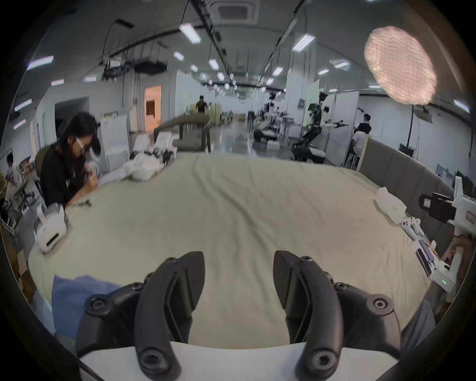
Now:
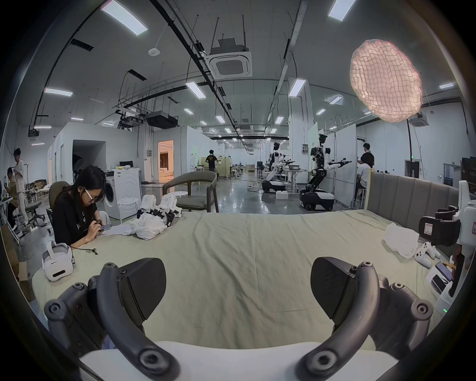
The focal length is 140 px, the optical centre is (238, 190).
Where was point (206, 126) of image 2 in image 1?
[197, 71]
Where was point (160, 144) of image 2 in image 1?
[147, 91]
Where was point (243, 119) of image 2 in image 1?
[238, 66]
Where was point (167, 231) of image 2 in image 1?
[164, 170]
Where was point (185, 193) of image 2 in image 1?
[177, 136]
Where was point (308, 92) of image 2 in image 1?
[314, 50]
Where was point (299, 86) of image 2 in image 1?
[306, 42]
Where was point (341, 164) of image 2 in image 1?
[338, 125]
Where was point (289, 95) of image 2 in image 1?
[293, 49]
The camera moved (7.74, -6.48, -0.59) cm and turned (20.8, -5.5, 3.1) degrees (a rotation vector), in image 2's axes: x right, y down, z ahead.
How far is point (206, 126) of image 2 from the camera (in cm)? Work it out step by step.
Match in image 1: (197, 71)
Lens distortion: too large to triangulate
Depth by eye ≈ 757.8 cm
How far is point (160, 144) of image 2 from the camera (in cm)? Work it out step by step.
Match in image 1: (147, 91)
Lens distortion: too large to triangulate
Depth by eye ≈ 666.4 cm
